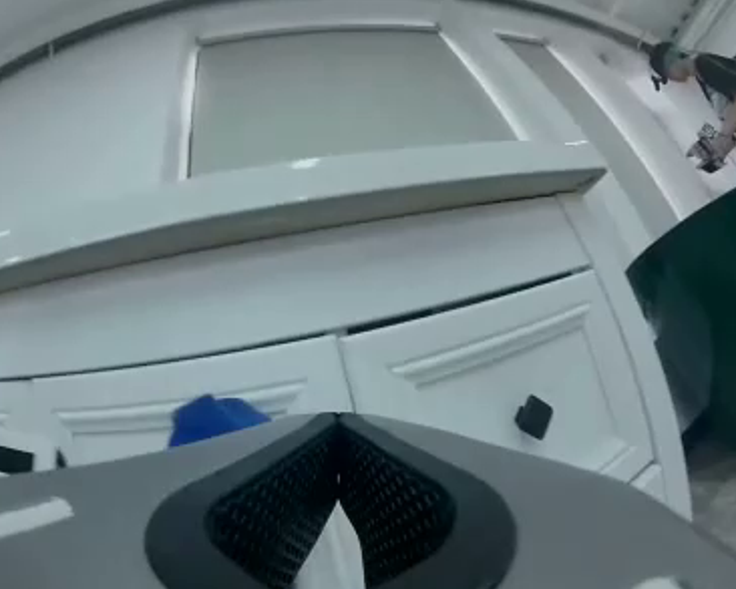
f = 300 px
pixel (x=413, y=59) depth (from camera): 1.43 m
farther of pixel (x=338, y=79) and pixel (x=562, y=189): pixel (x=338, y=79)
lens-to-pixel (x=318, y=5) distance: 1.31 m
distance camera to pixel (x=443, y=109): 1.30 m
camera proximity pixel (x=417, y=165) vs pixel (x=244, y=35): pixel (x=417, y=165)
real distance pixel (x=562, y=189) to pixel (x=417, y=165): 0.20 m
dist pixel (x=413, y=59) to pixel (x=318, y=5): 0.67 m
